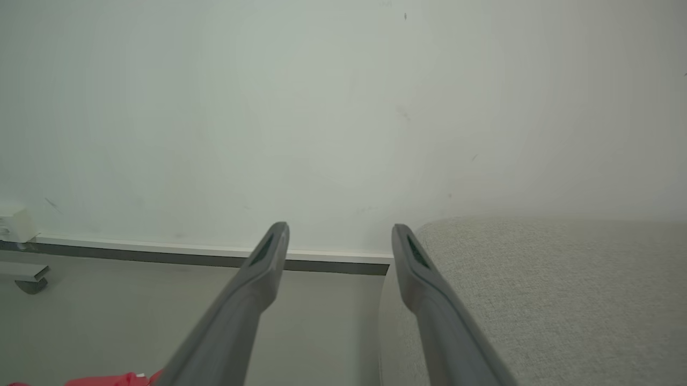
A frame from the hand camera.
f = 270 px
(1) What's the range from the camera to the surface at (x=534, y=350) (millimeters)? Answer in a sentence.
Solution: The surface at (x=534, y=350) lies at roughly 197 mm from the camera.
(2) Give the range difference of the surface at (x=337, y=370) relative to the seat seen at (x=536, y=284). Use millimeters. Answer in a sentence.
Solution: The depth offset of the surface at (x=337, y=370) relative to the seat seen at (x=536, y=284) is 271 mm.
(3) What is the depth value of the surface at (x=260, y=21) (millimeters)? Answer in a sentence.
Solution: The estimated depth of the surface at (x=260, y=21) from the camera is 451 mm.
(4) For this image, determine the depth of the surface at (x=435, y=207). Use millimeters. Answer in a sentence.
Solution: The photo places the surface at (x=435, y=207) at a depth of 622 mm.
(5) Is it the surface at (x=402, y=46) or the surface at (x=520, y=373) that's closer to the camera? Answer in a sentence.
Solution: When the surface at (x=402, y=46) and the surface at (x=520, y=373) are compared by distance to the camera, the closer is the surface at (x=520, y=373).
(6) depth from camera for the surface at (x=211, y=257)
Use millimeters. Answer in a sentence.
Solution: From where the picture was taken, the surface at (x=211, y=257) is about 733 mm away.
